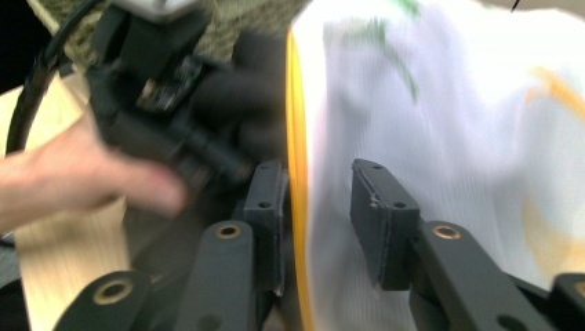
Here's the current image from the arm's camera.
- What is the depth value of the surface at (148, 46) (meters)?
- That's 0.132 meters.
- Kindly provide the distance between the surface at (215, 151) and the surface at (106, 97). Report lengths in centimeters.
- Just about 5.8 centimeters.
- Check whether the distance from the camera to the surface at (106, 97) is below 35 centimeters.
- Yep.
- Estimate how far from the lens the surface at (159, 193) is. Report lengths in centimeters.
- 15.8 centimeters.
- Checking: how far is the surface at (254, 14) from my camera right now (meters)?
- 0.353 meters, roughly.
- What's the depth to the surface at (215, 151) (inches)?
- 6.1 inches, roughly.
